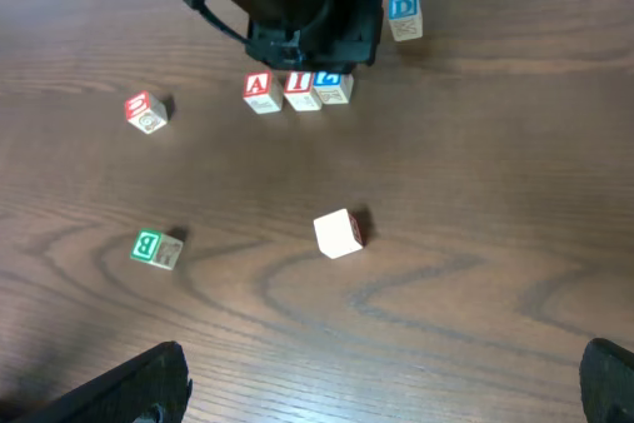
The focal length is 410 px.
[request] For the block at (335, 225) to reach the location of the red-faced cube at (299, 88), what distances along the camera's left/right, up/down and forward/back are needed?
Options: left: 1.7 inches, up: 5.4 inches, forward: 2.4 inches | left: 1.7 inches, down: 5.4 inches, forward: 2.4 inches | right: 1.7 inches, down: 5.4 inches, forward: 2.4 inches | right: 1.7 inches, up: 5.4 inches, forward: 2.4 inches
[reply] left: 1.7 inches, up: 5.4 inches, forward: 2.4 inches
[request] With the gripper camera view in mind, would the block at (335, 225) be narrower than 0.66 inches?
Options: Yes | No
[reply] No
